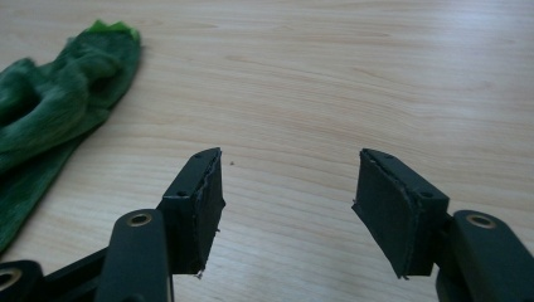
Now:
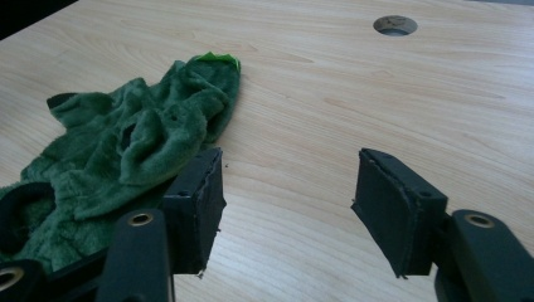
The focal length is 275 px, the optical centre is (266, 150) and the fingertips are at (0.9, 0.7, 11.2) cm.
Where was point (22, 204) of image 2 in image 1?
out of view
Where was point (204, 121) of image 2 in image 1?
[82, 79]
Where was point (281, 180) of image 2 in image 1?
[178, 133]
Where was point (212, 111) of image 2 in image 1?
[96, 71]
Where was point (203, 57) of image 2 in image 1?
[93, 27]
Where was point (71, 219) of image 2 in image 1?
out of view
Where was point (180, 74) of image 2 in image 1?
[72, 49]
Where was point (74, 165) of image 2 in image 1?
out of view
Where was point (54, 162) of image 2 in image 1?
out of view
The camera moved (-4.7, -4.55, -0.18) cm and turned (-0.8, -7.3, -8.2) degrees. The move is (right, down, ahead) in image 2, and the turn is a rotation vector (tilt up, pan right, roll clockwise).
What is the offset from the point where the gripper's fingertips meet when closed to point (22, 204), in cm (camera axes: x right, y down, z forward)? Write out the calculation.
Same point in image 1: out of view, so can't triangulate
Estimated depth ≈ 19.7 cm
Right of the camera ≈ -17.7 cm
Down from the camera ≈ 3.9 cm
From the fingertips = (right, down, depth) - fingertips = (-17.7, 3.9, 19.7) - (0.9, 0.7, 11.2) = (-18.6, 3.2, 8.5) cm
Is that point where the fingertips would close? no
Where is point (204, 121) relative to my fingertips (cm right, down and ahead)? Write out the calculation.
Same point in image 1: (82, 79)
Lens distortion: small
Without the rotation = (82, 79) rotated by (0.8, 7.3, 8.2) degrees = (139, 58)
Disparity in x = 139 - 204 = -65 px
Pixels from centre = 139 - 266 = -127 px
Depth = (focal length × move right - pixels from centre × move ahead) / disparity = (275 × (-4.7) - (-127) × (-0.18)) / (-65) = (-1292.5 - 22.86) / (-65) = -1315.36 / (-65) = 20.2 cm
Right of the camera = (x - centre x) × depth / focal length = (204 - 266) × 20.2 / 275 = -4.6 cm
Down from the camera = (y - centre y) × depth / focal length = (121 - 150) × 20.2 / 275 = -2.1 cm
From the fingertips = (right, down, depth) - fingertips = (-4.6, -2.1, 20.2) - (0.9, 0.7, 11.2) = (-5.5, -2.8, 9.0) cm
Is that point where the fingertips would close? no
